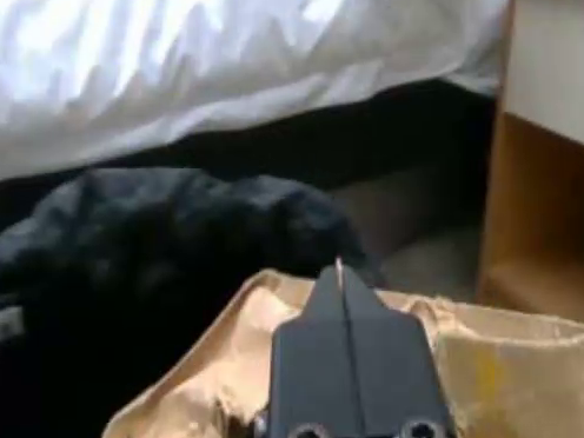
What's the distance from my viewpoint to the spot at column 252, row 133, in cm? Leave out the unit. 77.9
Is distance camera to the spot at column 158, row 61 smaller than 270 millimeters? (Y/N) N
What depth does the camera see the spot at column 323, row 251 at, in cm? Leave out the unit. 27.8
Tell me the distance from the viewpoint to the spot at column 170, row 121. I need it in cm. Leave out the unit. 67.7
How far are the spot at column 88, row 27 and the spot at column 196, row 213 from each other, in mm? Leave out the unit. 371
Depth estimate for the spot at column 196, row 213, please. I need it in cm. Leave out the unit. 29.5
